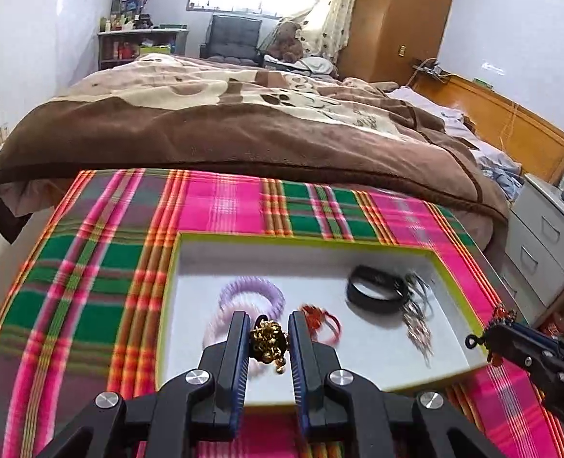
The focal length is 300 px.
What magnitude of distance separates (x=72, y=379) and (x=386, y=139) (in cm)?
103.7

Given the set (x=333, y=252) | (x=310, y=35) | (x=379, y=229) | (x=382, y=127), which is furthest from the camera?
(x=310, y=35)

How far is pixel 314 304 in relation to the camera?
0.259 metres

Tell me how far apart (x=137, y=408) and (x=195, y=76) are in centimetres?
129.7

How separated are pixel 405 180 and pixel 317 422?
0.812m

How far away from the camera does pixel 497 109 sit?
1.297m

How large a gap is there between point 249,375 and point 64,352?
144 millimetres

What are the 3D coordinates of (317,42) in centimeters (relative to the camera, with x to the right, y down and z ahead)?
(35.6, -178.6, 242.8)

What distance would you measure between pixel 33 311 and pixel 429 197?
91.5 centimetres

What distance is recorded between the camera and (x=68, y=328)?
0.590 feet

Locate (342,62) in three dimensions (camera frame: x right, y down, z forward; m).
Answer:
(0.585, -1.594, 2.471)

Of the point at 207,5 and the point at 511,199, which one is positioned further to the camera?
the point at 207,5

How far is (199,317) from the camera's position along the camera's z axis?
0.224 meters

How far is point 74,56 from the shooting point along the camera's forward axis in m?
1.505

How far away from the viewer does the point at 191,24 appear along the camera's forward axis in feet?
7.287

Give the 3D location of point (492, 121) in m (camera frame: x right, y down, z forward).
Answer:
(1.240, -0.647, 1.340)

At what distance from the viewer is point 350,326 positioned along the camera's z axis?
24.7 cm

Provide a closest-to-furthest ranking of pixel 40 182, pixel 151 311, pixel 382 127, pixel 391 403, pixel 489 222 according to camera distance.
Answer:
1. pixel 391 403
2. pixel 151 311
3. pixel 40 182
4. pixel 489 222
5. pixel 382 127

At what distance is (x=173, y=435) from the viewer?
5.3 centimetres

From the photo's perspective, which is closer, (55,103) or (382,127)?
(55,103)

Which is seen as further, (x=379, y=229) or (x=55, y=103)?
(x=55, y=103)

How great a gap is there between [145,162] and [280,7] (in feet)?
8.579

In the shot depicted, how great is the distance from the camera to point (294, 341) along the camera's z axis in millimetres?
99
